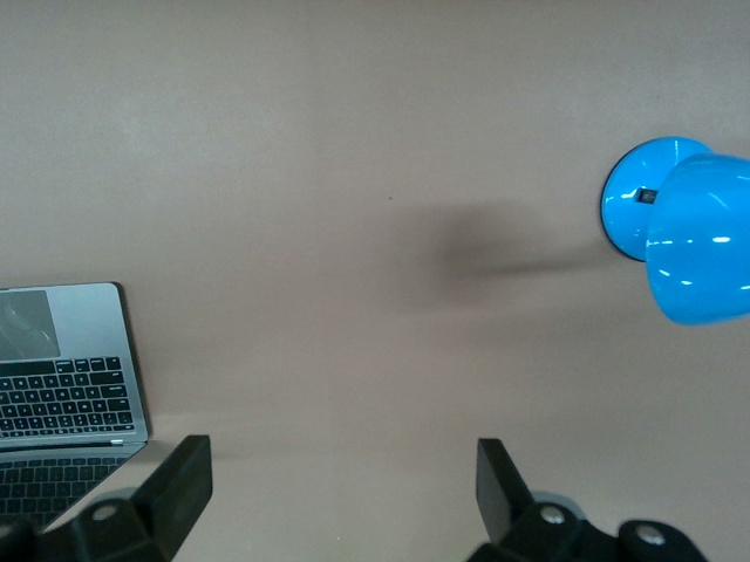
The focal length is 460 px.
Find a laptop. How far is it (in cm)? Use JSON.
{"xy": [74, 422], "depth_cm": 56.7}
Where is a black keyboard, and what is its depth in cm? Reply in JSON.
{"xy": [74, 395], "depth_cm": 55.8}
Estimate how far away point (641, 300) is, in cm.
54.7
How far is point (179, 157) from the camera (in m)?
0.50
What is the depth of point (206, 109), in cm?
49.1
